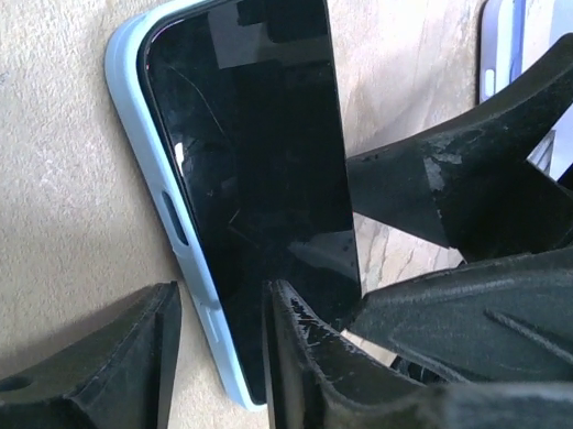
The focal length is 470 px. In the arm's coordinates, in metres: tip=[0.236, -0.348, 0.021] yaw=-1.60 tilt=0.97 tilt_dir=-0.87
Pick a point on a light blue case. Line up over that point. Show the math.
Light blue case: pixel (124, 44)
Where the gripper would land: (216, 289)
Error right in the picture ≈ -0.028 m
Error up in the picture ≈ 0.071 m
Picture right, in the arm's axes = (cos(yaw), sin(yaw)) = (cos(-1.60), sin(-1.60)) = (-0.029, -1.000)
Picture up, in the arm's axes = (-sin(yaw), cos(yaw)) = (1.000, -0.029)
Move = error right × picture right + error up × picture up = -0.028 × (-0.029, -1.000) + 0.071 × (1.000, -0.029) = (0.072, 0.026) m
Target = tip + move = (0.236, -0.348) + (0.072, 0.026) = (0.308, -0.322) m
Length of the move = √(0.072² + 0.026²) = 0.077 m
Lined up to begin with (within 0.02 m)? 0.077 ≥ 0.02, so no
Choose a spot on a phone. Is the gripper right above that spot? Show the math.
Phone: pixel (221, 79)
Where the gripper would land: (216, 289)
Error right in the picture ≈ 0.000 m
Error up in the picture ≈ 0.064 m
Picture right, in the arm's axes = (cos(yaw), sin(yaw)) = (cos(-1.60), sin(-1.60)) = (-0.029, -1.000)
Picture up, in the arm's axes = (-sin(yaw), cos(yaw)) = (1.000, -0.029)
Move = error right × picture right + error up × picture up = 0.000 × (-0.029, -1.000) + 0.064 × (1.000, -0.029) = (0.064, -0.002) m
Target = tip + move = (0.236, -0.348) + (0.064, -0.002) = (0.300, -0.350) m
Length of the move = √(0.064² + (-0.002)²) = 0.064 m
Lined up (within 0.02 m)? 0.064 ≥ 0.02, so no
